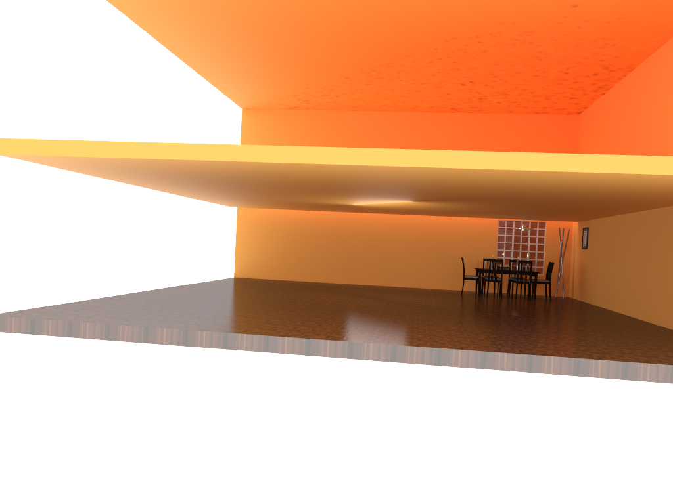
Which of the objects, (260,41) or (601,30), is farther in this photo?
(260,41)

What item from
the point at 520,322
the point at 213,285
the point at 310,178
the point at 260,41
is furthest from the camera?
the point at 213,285

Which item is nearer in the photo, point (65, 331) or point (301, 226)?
point (65, 331)

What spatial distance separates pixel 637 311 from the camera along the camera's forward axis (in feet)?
30.3

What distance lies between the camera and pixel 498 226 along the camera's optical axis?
13634mm

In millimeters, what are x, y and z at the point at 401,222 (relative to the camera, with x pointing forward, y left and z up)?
(13935, -1548, 715)

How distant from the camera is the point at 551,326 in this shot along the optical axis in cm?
768

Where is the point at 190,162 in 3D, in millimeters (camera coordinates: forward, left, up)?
(6050, 1511, 931)

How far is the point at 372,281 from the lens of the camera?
553 inches

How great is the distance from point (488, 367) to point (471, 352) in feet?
0.69

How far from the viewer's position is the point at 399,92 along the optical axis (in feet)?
40.1

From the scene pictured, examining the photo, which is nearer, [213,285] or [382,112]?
[213,285]

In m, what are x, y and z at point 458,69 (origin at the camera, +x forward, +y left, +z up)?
(10.45, -2.18, 3.28)

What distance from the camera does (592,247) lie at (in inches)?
465

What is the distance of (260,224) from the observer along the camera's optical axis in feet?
47.3

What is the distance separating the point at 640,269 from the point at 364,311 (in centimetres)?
454

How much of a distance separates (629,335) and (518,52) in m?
4.86

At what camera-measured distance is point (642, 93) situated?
9.54 m

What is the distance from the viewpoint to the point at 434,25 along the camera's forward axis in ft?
27.8

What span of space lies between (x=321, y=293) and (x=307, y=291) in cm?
40

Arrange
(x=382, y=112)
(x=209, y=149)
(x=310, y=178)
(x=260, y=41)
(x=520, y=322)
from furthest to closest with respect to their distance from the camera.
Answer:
(x=382, y=112) > (x=260, y=41) > (x=520, y=322) > (x=310, y=178) > (x=209, y=149)

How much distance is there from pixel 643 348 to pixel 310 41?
6.60 m

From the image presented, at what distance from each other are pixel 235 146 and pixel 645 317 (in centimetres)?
686
